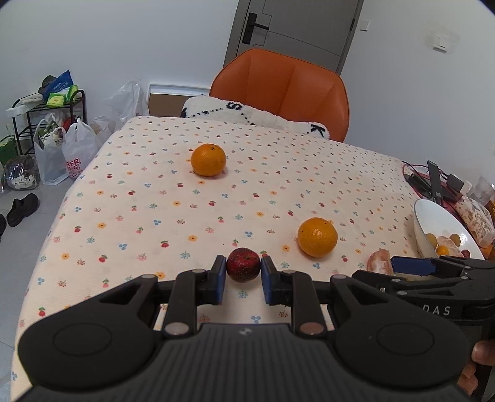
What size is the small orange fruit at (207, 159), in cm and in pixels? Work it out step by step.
Actual size ~ 4.2 cm
Edges: (190, 158), (225, 161)
Size in the image = sqrt((225 - 190)**2 + (161 - 158)**2) = 35 px
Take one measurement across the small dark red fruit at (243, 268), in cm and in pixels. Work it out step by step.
Actual size ~ 2.4 cm
Edges: (243, 247), (243, 282)
Size in the image = 282 - 247 = 35 px
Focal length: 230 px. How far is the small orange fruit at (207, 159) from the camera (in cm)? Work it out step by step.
Distance from the camera = focal length * actual size / size in the image = 230 * 4.2 / 35 = 27.6 cm
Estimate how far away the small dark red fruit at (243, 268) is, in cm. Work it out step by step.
Distance from the camera = focal length * actual size / size in the image = 230 * 2.4 / 35 = 15.8 cm
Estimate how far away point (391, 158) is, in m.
0.541
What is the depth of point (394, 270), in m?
0.197
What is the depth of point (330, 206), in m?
0.290
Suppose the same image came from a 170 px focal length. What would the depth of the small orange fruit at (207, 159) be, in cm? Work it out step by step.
Distance from the camera = focal length * actual size / size in the image = 170 * 4.2 / 35 = 20.4 cm
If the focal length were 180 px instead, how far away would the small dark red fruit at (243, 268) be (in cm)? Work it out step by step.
Distance from the camera = focal length * actual size / size in the image = 180 * 2.4 / 35 = 12.3 cm
